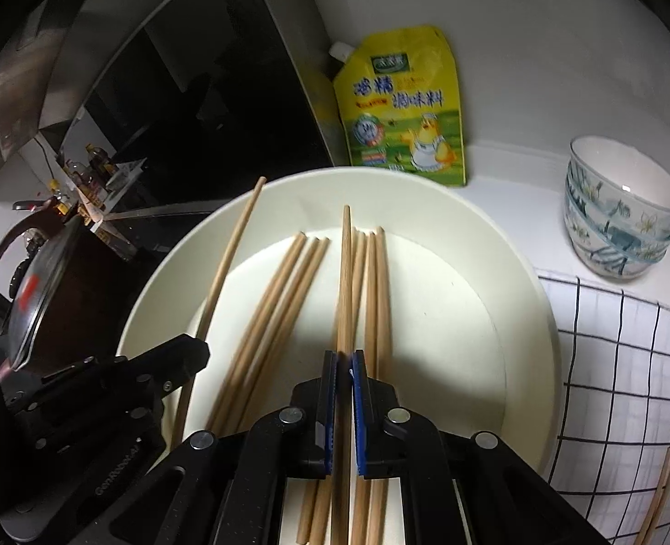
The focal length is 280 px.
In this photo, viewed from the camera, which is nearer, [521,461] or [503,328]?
[521,461]

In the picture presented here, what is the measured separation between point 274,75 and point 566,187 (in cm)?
26.5

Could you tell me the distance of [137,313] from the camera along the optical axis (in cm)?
19.3

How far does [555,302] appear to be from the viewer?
0.540ft

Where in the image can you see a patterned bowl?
(624, 213)

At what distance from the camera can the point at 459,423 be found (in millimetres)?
134

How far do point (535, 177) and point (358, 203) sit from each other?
209 millimetres

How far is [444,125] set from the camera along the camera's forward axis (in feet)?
0.78

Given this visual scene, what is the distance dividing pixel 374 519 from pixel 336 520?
0.06 m

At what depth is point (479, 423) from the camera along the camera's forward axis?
130mm

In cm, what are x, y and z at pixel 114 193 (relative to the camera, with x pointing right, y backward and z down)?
(-87.4, -82.9, -33.6)

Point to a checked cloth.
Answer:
(624,373)

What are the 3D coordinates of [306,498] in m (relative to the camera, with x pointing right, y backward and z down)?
(-0.018, -0.127, 0.132)

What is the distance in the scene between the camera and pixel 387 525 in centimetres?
10.9

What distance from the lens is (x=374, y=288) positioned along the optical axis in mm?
199

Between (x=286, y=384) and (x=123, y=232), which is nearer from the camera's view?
(x=286, y=384)

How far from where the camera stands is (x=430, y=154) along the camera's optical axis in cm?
25.9

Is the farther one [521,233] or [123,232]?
[123,232]

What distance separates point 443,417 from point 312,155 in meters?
0.25
